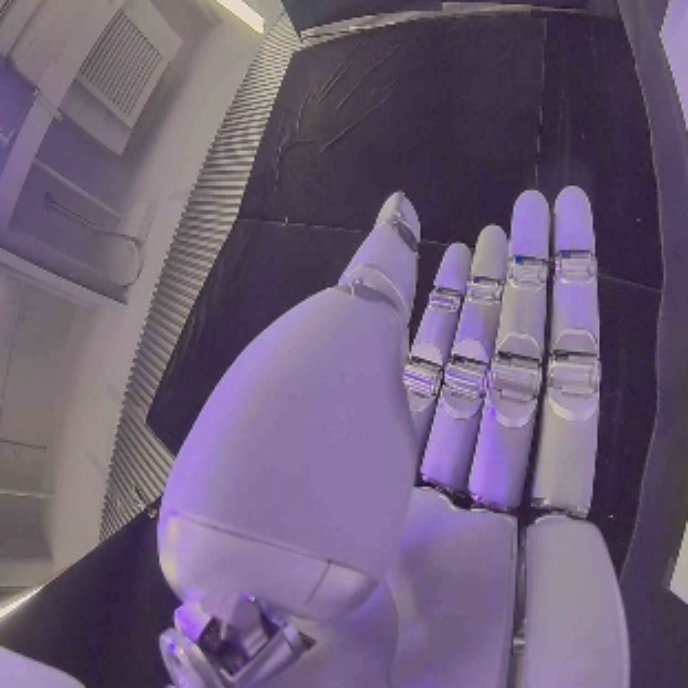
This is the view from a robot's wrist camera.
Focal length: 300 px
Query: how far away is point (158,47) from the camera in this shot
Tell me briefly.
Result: Roughly 1326 millimetres from the viewpoint.
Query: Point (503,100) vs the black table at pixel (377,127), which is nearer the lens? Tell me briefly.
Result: Point (503,100) is closer.
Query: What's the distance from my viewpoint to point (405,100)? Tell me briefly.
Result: Around 811 millimetres.
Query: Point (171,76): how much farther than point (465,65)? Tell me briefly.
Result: Something like 713 millimetres.
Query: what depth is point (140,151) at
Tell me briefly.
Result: Maybe 1416 millimetres.
